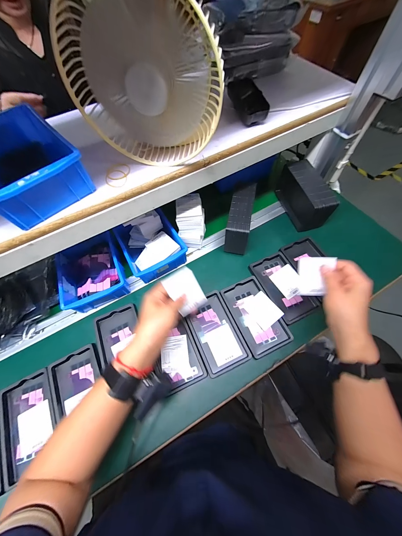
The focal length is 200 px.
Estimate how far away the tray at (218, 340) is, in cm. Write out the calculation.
Edges: (207, 296), (243, 362)
Actual span ≈ 16.2 cm
Span in the image = √((243 - 207)² + (362 - 296)²) = 75 px
Distance = focal length × actual span / span in the image = 200 × 16.2 / 75 = 43.2 cm
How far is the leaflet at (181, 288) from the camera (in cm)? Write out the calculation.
Edges: (173, 272), (196, 310)
Actual span ≈ 8.1 cm
Span in the image = √((196 - 173)² + (310 - 272)²) = 44 px
Distance = focal length × actual span / span in the image = 200 × 8.1 / 44 = 36.8 cm
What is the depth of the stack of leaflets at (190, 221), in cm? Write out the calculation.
Edges: (188, 194), (192, 249)
Actual span ≈ 13.9 cm
Span in the image = √((192 - 188)² + (249 - 194)²) = 55 px
Distance = focal length × actual span / span in the image = 200 × 13.9 / 55 = 50.5 cm
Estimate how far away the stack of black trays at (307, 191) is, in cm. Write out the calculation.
Edges: (286, 164), (323, 225)
Actual span ≈ 19.2 cm
Span in the image = √((323 - 286)² + (225 - 164)²) = 71 px
Distance = focal length × actual span / span in the image = 200 × 19.2 / 71 = 54.1 cm
